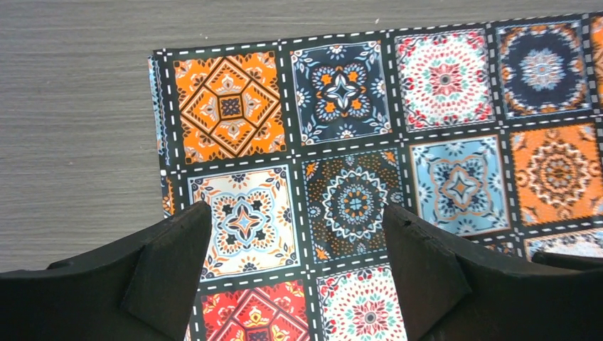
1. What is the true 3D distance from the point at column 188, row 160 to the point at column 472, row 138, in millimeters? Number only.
303
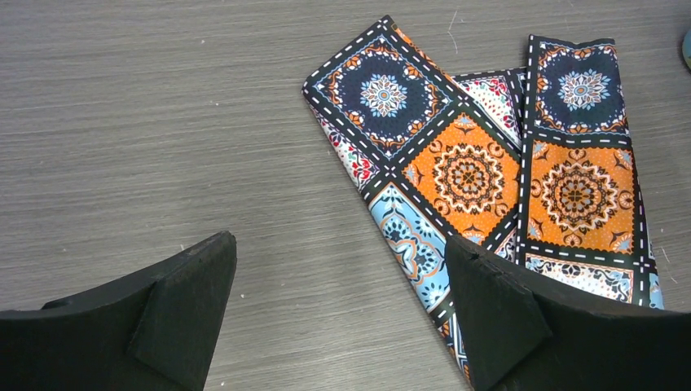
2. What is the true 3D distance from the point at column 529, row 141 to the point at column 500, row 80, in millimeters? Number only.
75
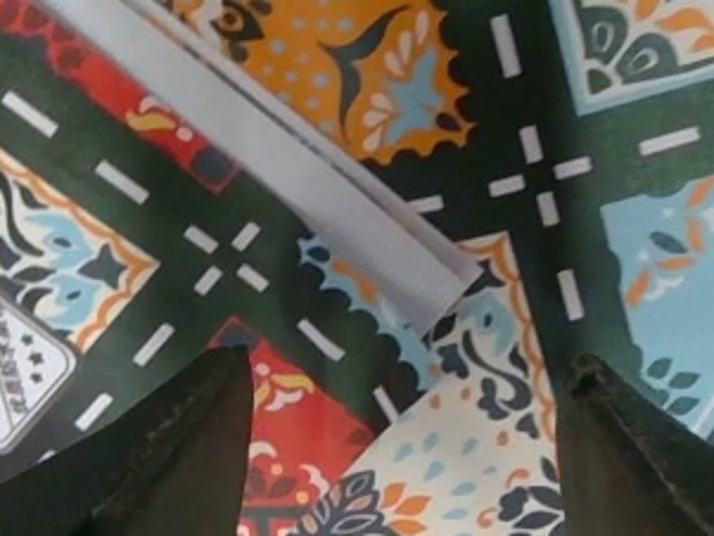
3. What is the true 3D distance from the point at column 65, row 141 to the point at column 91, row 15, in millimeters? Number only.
19
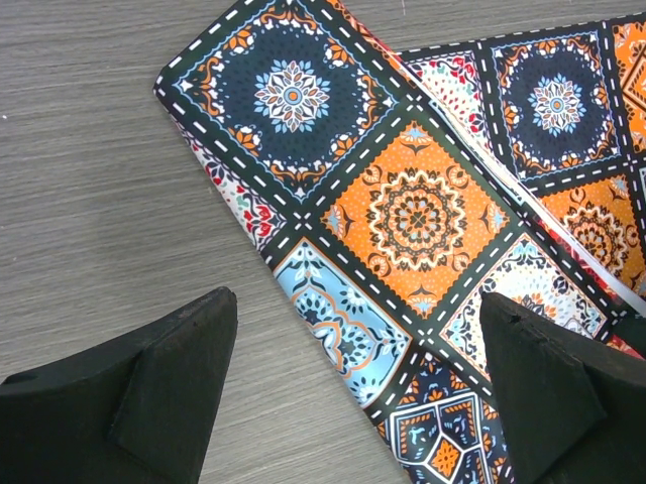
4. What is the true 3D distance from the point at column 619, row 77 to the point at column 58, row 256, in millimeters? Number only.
429
